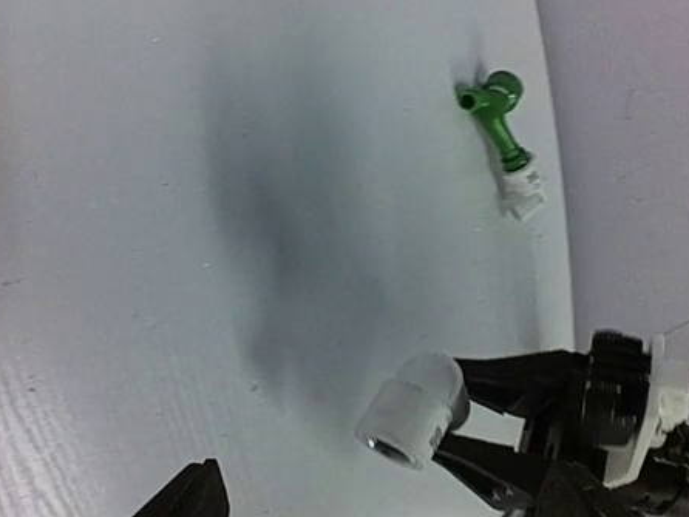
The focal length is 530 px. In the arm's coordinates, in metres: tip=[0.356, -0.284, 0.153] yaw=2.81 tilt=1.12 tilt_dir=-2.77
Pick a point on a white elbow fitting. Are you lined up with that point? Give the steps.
White elbow fitting: pixel (422, 403)
Spot straight below the gripper: (70, 394)
Offset right in the image ≈ 0.128 m
Offset up in the image ≈ -0.006 m
Image right, in the arm's axes = (cos(yaw), sin(yaw)) = (cos(2.81), sin(2.81)) = (-0.946, 0.326)
Image up, in the arm's axes = (-sin(yaw), cos(yaw)) = (-0.326, -0.946)
Move = offset right × image right + offset up × image up = 0.128 × (-0.946, 0.326) + (-0.006) × (-0.326, -0.946) = (-0.119, 0.047) m
New position = tip + move = (0.356, -0.284) + (-0.119, 0.047) = (0.237, -0.237) m
Distance to move = √((-0.119)² + 0.047²) = 0.128 m
Lined up (within 0.02 m)? 0.128 ≥ 0.02, so no
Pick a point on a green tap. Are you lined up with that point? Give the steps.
Green tap: pixel (490, 101)
Spot straight below the gripper: (70, 394)
Offset right in the image ≈ 0.342 m
Offset up in the image ≈ 0.230 m
Image right, in the arm's axes = (cos(yaw), sin(yaw)) = (cos(2.81), sin(2.81)) = (-0.946, 0.326)
Image up, in the arm's axes = (-sin(yaw), cos(yaw)) = (-0.326, -0.946)
Move = offset right × image right + offset up × image up = 0.342 × (-0.946, 0.326) + 0.230 × (-0.326, -0.946) = (-0.399, -0.106) m
New position = tip + move = (0.356, -0.284) + (-0.399, -0.106) = (-0.043, -0.390) m
Distance to move = √((-0.399)² + (-0.106)²) = 0.413 m
Lined up (within 0.02 m)? 0.413 ≥ 0.02, so no
